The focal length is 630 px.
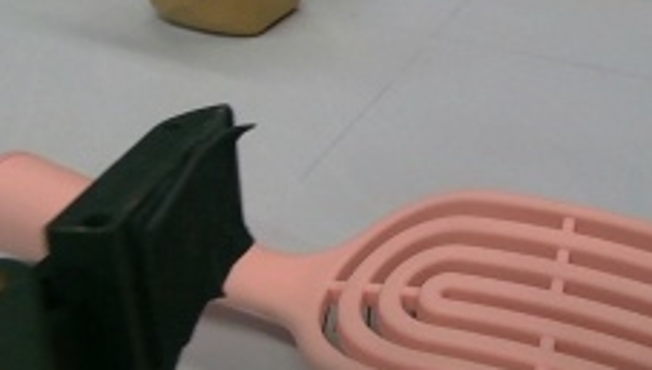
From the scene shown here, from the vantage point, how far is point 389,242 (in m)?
0.167

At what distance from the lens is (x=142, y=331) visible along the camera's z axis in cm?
7.5

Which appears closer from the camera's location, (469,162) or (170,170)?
(170,170)

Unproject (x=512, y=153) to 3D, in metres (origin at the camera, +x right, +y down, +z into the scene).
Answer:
(0.074, -0.012, 0.240)

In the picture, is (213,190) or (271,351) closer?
(213,190)

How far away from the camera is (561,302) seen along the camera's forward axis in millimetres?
138

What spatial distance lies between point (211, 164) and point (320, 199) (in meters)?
0.141

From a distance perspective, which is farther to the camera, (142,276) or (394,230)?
(394,230)

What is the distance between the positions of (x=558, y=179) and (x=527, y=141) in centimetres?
2.5

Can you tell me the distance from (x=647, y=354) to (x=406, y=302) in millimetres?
56

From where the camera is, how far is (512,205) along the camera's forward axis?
0.527ft

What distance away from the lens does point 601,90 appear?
10.71 inches

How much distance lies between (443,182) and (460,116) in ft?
0.151

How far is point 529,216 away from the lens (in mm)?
159

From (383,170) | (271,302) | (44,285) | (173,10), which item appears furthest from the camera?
(173,10)

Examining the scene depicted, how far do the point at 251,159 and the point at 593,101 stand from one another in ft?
0.496

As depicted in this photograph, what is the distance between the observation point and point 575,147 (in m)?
0.239

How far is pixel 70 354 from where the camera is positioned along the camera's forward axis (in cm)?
7.4

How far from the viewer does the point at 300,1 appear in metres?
0.367

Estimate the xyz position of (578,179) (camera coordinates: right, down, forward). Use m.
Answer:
(0.095, -0.002, 0.225)

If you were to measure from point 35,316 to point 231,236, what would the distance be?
3.5 cm

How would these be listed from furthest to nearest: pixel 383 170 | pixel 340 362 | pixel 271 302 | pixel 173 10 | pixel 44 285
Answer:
1. pixel 173 10
2. pixel 383 170
3. pixel 271 302
4. pixel 340 362
5. pixel 44 285

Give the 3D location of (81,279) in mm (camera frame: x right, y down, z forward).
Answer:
(-25, 10, 72)
